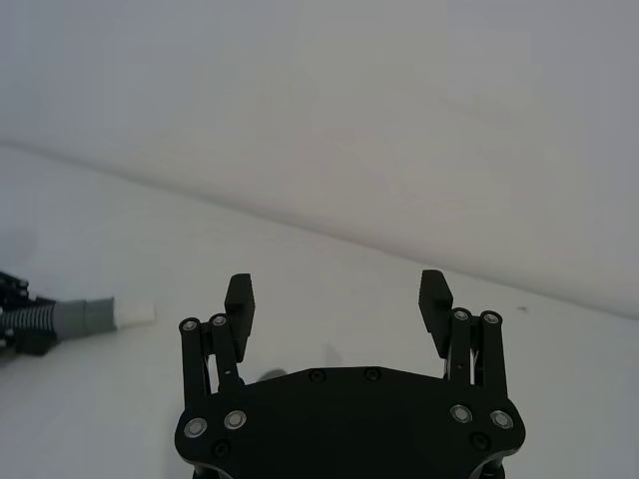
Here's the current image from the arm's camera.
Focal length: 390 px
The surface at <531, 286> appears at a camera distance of 40.6cm.
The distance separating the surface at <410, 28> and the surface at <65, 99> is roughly 37.2cm.
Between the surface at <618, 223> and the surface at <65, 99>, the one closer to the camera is the surface at <618, 223>.
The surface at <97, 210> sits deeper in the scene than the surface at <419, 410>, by 29.3cm.
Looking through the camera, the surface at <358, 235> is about 42.8cm away.
